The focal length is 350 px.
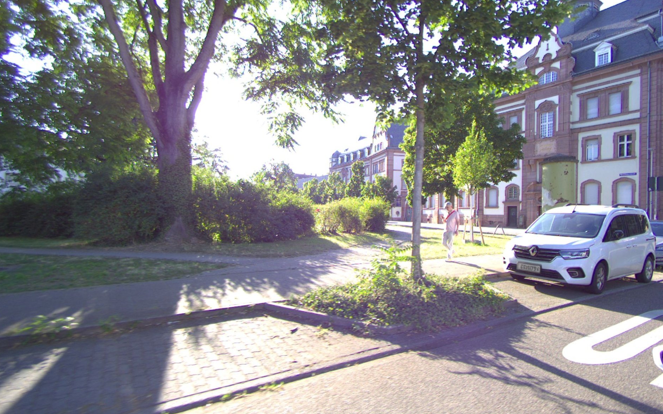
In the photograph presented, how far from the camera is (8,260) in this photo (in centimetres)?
786

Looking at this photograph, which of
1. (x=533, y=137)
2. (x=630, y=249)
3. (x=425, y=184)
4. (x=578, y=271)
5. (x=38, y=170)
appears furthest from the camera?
(x=533, y=137)

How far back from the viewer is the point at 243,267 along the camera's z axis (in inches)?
307

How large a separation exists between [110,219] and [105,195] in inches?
29.0

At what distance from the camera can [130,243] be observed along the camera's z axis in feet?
33.9

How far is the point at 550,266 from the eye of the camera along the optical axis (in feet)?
23.0

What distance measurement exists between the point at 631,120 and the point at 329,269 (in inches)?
1483

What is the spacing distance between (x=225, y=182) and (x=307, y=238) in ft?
12.4

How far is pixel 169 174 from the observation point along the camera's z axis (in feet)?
37.1

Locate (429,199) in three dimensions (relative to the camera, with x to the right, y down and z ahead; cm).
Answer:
(1635, -114, 5826)

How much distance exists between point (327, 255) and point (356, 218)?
9.33 meters

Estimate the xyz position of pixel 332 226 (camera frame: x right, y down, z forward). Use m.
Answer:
(0.06, 0.97, 18.15)

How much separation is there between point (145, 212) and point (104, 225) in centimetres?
151

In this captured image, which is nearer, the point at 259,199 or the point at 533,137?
the point at 259,199

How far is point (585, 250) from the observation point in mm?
6985

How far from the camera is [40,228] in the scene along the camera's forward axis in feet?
48.9

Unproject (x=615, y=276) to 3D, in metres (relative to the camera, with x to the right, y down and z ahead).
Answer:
(7.08, 1.67, 8.66)

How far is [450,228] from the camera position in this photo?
34.1ft

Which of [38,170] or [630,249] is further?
[38,170]

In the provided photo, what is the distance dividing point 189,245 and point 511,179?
133ft

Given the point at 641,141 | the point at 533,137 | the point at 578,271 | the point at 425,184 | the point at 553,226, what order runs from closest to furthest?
the point at 578,271 < the point at 553,226 < the point at 425,184 < the point at 641,141 < the point at 533,137

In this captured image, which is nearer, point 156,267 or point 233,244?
point 156,267

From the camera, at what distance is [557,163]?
55.2 feet
